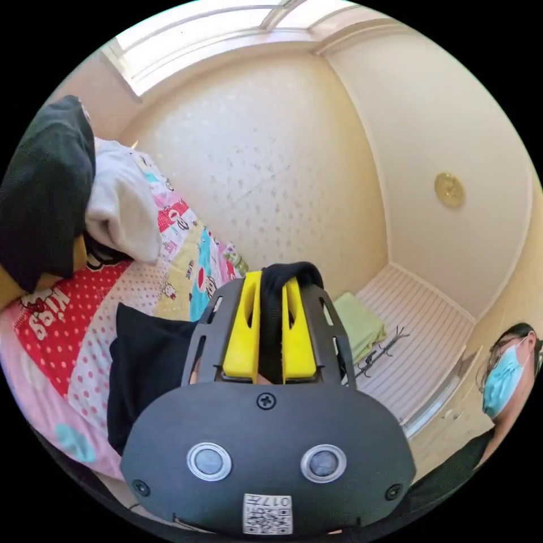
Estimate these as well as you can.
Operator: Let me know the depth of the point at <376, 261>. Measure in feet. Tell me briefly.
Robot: Estimated at 10.8 feet.
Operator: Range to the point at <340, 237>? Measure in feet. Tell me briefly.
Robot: Around 8.4 feet.
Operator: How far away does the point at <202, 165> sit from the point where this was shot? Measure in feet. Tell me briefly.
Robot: Roughly 4.6 feet from the viewpoint.
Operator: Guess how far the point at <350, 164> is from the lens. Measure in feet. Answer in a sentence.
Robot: Its depth is about 6.5 feet.
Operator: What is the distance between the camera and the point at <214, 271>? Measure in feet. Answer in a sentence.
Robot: I'd estimate 3.8 feet.
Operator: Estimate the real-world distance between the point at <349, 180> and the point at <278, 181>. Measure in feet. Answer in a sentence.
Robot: It's about 4.0 feet.
